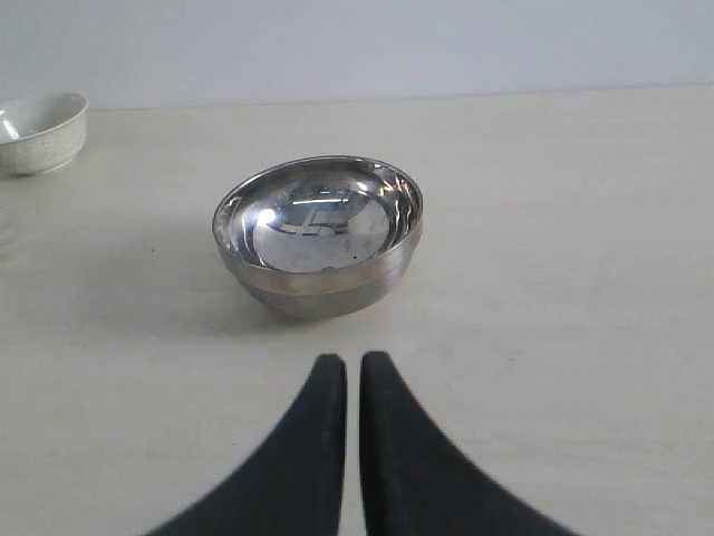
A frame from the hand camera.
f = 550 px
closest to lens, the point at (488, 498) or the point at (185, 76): the point at (488, 498)
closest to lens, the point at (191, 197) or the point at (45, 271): the point at (45, 271)
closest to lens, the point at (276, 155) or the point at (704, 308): the point at (704, 308)
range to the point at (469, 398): 31.7cm
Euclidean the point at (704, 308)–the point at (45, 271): 47.9cm
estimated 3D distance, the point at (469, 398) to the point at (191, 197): 32.8cm
